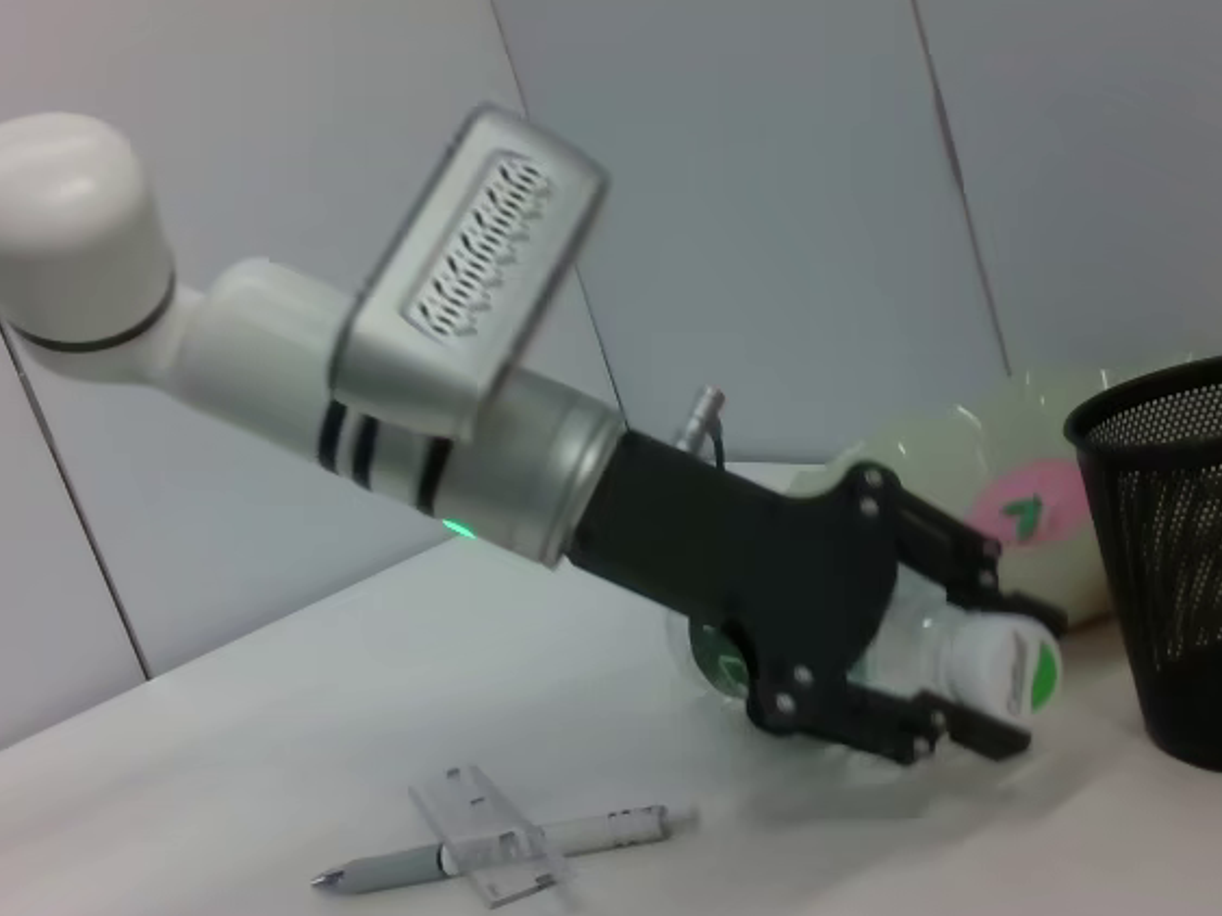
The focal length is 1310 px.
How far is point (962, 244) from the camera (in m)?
0.68
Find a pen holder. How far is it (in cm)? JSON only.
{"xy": [1175, 567], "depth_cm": 37.5}
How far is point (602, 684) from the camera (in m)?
0.60
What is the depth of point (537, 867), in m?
0.46
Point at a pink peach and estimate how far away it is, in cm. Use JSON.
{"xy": [1025, 506], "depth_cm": 50.0}
